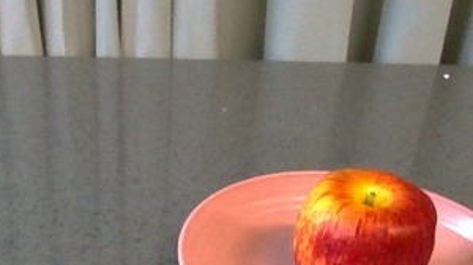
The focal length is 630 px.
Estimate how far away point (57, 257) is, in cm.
38.5
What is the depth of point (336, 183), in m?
0.33
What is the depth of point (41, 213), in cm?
43.0
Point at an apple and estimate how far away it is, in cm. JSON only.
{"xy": [364, 231], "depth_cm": 30.2}
